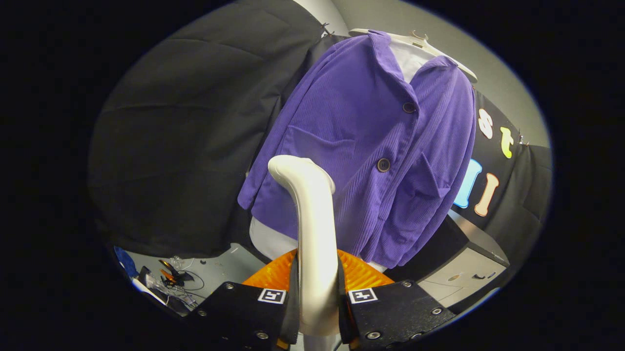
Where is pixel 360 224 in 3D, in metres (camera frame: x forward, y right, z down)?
(0.216, 0.061, 0.069)

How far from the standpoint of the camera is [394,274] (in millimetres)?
369

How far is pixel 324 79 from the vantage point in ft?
0.775

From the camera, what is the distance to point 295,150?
26.8 cm

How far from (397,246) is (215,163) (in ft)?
2.572

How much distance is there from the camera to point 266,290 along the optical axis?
64 millimetres

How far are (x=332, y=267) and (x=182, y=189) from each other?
0.779 meters

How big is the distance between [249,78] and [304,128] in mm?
606

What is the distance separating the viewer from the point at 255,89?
60.6 cm

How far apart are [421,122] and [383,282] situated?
0.259m

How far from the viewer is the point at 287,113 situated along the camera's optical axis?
0.271 metres

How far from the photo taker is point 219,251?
0.885 meters

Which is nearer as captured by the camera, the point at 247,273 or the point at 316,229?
the point at 316,229

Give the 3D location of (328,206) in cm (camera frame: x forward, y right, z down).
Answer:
(13.5, 0.9, 2.4)

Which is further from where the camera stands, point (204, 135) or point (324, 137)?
point (204, 135)

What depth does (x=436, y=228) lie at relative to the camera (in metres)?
0.248

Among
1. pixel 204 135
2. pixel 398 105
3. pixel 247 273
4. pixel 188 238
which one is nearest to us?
pixel 398 105

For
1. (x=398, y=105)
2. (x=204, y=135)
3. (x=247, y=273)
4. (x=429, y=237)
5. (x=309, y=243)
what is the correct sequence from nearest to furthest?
(x=309, y=243) → (x=398, y=105) → (x=429, y=237) → (x=204, y=135) → (x=247, y=273)

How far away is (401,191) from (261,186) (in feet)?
0.826

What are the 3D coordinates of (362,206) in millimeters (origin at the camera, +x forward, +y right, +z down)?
(219, 64, 41)

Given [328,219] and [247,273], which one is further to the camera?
[247,273]

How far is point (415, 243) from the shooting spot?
0.267 meters

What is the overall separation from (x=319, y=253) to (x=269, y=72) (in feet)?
2.902
